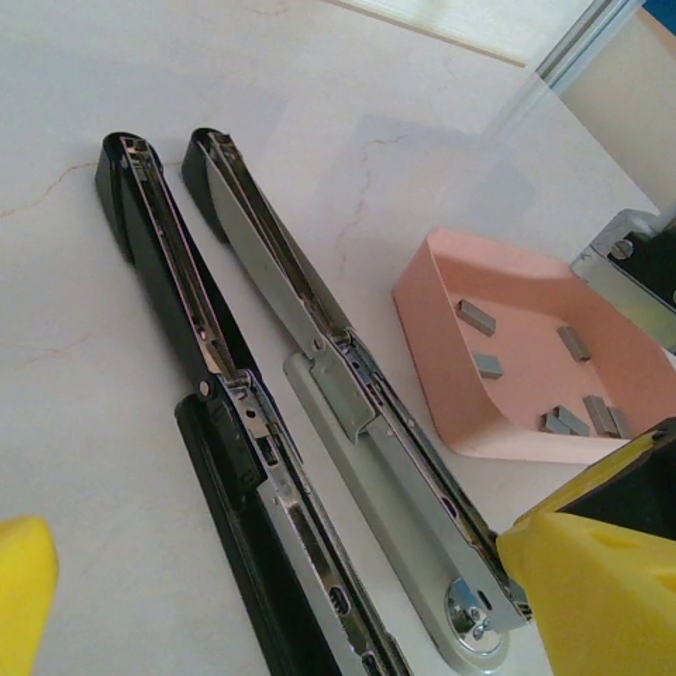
Give the along-axis distance from the fingertip plane to the metal channel near x=352, y=411.
Answer:
13.4cm
Tell me the gap between the fingertips and the black bar near x=197, y=378.
Answer:
13.1cm
How far ahead of the fingertips is the pink tray near x=445, y=378, measured along the gripper's pointing direction?
Answer:
17.4cm
left or right of the jaws: the metal channel near x=352, y=411
Answer:
right
In this picture, the pink tray near x=445, y=378 is left of the gripper or right?
Answer:
right
